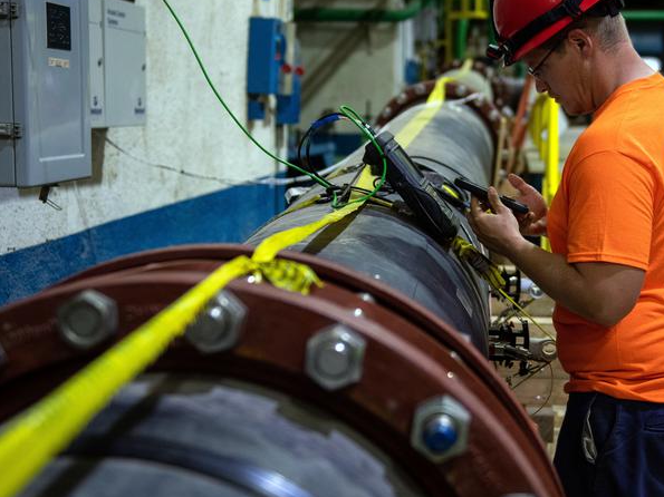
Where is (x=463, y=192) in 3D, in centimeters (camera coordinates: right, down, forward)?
(29, -12, 206)

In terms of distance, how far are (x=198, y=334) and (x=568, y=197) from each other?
905 millimetres

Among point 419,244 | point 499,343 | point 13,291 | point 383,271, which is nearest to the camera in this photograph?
point 383,271

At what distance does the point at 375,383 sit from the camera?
85 cm

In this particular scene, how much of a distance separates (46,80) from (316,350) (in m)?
1.76

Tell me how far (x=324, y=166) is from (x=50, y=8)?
539 cm

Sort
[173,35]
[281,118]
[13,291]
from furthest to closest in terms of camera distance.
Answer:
[281,118] → [173,35] → [13,291]

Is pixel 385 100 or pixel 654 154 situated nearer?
pixel 654 154

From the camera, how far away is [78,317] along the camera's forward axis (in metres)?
0.87

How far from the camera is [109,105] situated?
3084 millimetres

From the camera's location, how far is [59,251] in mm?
3086

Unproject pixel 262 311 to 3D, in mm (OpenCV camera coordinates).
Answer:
(-62, 57, 861)

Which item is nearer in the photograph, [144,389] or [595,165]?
[144,389]

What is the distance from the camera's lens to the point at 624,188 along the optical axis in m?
1.46

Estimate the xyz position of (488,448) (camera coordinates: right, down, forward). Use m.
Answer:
(0.14, 0.18, 0.86)

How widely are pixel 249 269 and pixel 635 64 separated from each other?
100 cm

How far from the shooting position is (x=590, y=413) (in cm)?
167

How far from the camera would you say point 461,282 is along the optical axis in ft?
5.12

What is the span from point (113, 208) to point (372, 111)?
5632mm

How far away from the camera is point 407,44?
10.4 meters

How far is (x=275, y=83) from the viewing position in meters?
5.15

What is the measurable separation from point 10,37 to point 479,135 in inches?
88.3
